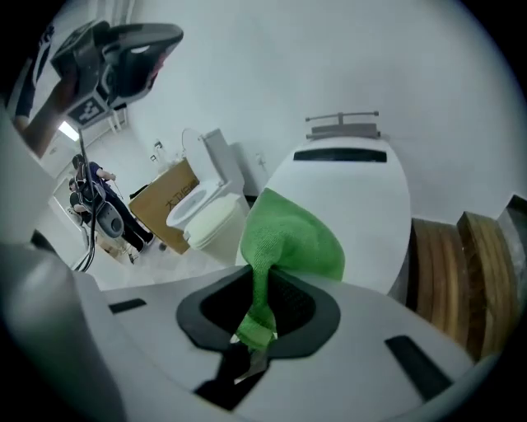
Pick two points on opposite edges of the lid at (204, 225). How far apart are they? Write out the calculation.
Actual span ~ 31.1 cm
Edges: (188, 242), (235, 194)
Span in the image = sqrt((235 - 188)**2 + (242 - 194)**2) = 67 px
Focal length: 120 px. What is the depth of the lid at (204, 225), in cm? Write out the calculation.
Distance = focal length * actual span / span in the image = 120 * 31.1 / 67 = 55.7 cm
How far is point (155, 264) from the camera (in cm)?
102.5
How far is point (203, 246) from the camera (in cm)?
46.3
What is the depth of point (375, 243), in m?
0.167
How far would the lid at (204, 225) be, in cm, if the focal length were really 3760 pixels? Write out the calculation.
Distance = focal length * actual span / span in the image = 3760 * 31.1 / 67 = 1745.3 cm
